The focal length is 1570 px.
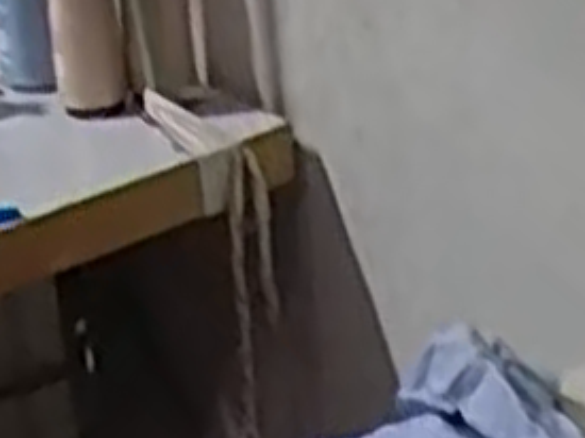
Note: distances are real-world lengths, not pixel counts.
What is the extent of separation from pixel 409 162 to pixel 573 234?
12.0cm

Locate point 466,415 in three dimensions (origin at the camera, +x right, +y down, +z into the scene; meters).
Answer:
(0.063, 0.071, 0.573)

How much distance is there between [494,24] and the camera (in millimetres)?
787

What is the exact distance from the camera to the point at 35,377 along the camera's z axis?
38.31 inches

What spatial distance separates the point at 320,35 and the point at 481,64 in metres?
0.130

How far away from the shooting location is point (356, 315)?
102.0cm

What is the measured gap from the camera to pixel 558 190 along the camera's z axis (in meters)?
0.780

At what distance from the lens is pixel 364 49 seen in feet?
2.832

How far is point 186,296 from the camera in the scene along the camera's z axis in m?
1.109

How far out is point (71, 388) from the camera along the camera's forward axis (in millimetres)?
991

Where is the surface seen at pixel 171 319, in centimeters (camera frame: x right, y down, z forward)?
(-8.6, 7.2, 111.1)

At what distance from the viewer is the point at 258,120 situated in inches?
36.15

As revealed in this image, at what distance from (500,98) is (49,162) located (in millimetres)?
306

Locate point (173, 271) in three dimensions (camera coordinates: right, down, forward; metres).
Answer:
(-0.083, 0.036, 1.084)

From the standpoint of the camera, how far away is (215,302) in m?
1.137
